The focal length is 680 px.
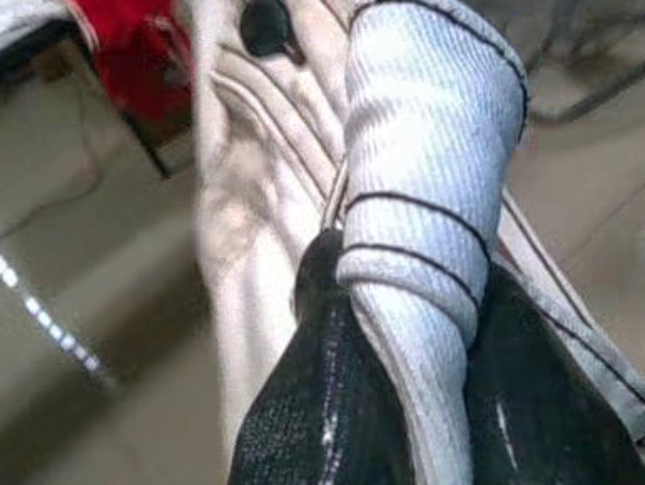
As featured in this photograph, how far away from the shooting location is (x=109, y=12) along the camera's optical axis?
750 mm

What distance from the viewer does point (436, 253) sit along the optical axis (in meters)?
0.067

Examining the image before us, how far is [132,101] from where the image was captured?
83.4 cm

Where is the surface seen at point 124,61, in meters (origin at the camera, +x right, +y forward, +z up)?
(-0.231, 0.794, 0.213)

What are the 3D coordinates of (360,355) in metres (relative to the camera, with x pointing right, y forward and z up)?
(0.004, 0.065, -0.011)

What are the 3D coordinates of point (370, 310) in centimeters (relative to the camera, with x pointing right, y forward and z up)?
(0.5, 6.7, -0.7)

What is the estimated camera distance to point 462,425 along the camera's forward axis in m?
0.064

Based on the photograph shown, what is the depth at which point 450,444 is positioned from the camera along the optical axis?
0.205 feet

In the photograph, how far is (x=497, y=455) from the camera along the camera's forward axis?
0.202ft

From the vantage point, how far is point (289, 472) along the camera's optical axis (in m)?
0.060

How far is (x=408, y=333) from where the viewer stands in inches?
2.58

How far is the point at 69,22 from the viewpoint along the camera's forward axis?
765 mm
